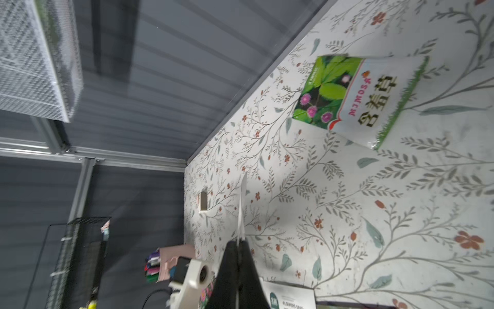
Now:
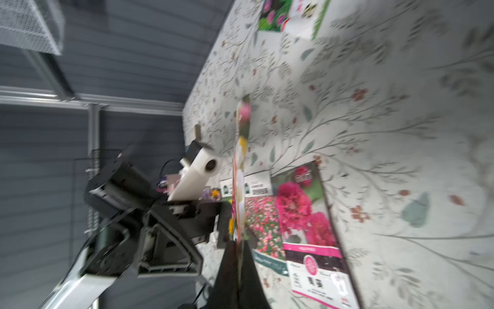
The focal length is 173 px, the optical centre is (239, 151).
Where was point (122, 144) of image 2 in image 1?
[112, 203]
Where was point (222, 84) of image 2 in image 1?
[241, 158]
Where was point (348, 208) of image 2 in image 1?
out of view
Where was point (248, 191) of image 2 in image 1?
[275, 306]
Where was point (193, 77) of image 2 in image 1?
[203, 138]
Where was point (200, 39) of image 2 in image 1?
[217, 108]
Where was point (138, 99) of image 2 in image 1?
[139, 154]
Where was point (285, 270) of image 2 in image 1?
out of view
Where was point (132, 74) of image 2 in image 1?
[139, 133]
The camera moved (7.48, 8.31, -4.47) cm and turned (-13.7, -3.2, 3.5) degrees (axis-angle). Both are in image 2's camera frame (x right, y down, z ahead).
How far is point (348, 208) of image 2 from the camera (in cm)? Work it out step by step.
Same point in image 1: out of view, so can't triangulate
Depth ≈ 20.7 cm
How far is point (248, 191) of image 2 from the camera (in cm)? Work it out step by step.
Same point in image 1: (275, 306)
Lens distortion: small, but non-square pixels can throw off triangulation
Depth ≈ 39.6 cm
